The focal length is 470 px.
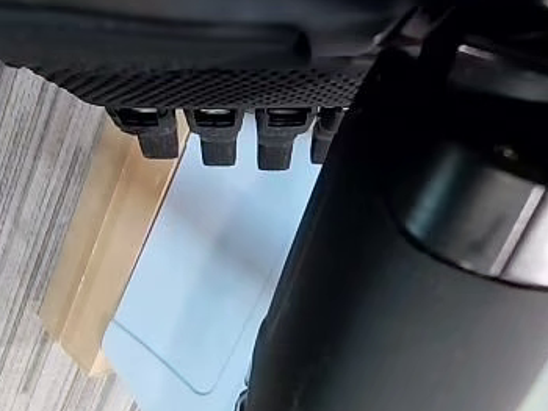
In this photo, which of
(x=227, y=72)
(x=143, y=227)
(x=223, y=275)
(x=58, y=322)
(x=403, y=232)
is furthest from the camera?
(x=58, y=322)

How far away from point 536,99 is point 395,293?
26 mm

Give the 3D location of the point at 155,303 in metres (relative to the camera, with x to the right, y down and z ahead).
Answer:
(-0.163, 0.137, 0.651)

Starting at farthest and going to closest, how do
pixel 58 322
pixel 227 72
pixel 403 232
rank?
pixel 58 322 > pixel 227 72 > pixel 403 232

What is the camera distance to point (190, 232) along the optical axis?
62.7cm

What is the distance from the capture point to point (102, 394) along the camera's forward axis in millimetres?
1054

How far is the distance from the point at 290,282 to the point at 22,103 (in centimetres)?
70.9

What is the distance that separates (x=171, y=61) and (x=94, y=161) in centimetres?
74.9

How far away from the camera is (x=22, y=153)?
2.252 feet

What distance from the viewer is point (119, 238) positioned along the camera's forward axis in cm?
70.4

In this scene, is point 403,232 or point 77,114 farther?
point 77,114

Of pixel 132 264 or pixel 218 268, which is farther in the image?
pixel 132 264

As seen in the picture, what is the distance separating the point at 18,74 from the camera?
636mm

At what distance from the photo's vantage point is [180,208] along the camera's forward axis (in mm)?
642

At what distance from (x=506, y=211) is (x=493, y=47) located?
0.060ft

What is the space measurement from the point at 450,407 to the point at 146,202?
0.655 metres

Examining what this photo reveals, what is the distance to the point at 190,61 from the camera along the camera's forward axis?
6.2 centimetres

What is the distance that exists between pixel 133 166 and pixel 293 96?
648mm

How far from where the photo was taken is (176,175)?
65.7 centimetres

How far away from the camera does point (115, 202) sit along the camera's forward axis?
0.718 meters

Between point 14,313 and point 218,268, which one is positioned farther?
point 14,313

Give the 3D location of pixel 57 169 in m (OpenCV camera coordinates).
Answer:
(-0.344, -0.056, 0.738)

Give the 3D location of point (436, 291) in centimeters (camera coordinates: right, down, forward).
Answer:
(1.7, 0.9, 5.1)
